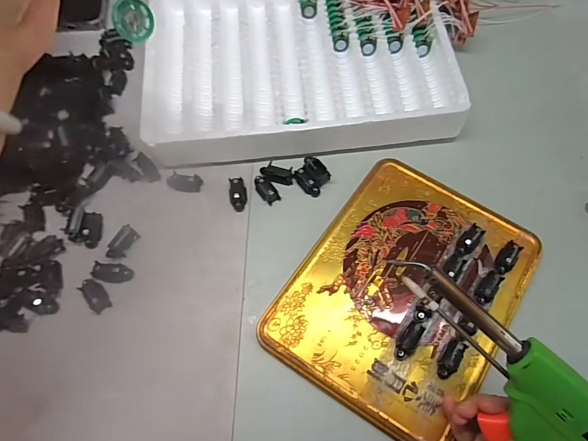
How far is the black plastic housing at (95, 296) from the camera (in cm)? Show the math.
Opposite edges: (84, 280), (102, 312)
True size ≈ 3.5 cm
Size in the image = √((102 - 84)² + (312 - 280)²) = 37 px
Focal length ≈ 380 px
Depth = focal length × true size / size in the image = 380 × 3.5 / 37 = 35.9 cm
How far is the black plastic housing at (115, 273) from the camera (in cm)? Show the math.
Opposite edges: (90, 272), (134, 273)
True size ≈ 4.2 cm
Size in the image = √((134 - 90)² + (273 - 272)²) = 44 px
Depth = focal length × true size / size in the image = 380 × 4.2 / 44 = 36.3 cm
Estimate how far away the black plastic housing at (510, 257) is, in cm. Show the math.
Opposite edges: (516, 243), (497, 272)
True size ≈ 3.4 cm
Size in the image = √((516 - 497)² + (272 - 243)²) = 35 px
Depth = focal length × true size / size in the image = 380 × 3.4 / 35 = 36.9 cm
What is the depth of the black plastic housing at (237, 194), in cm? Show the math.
Opposite edges: (235, 177), (240, 212)
True size ≈ 3.7 cm
Size in the image = √((240 - 235)² + (212 - 177)²) = 35 px
Depth = focal length × true size / size in the image = 380 × 3.7 / 35 = 40.2 cm
